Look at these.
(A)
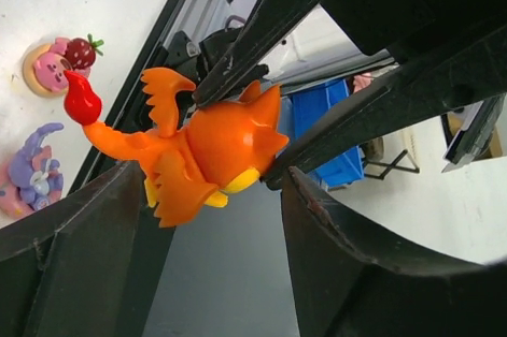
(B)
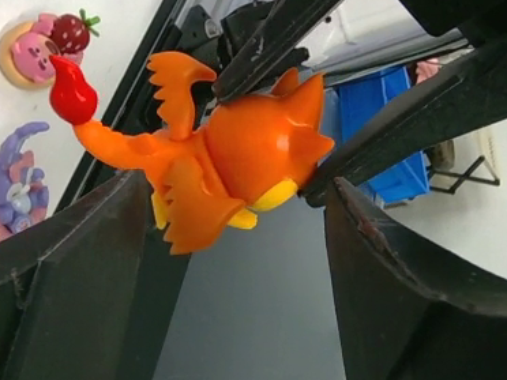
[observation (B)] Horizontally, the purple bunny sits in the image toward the left.
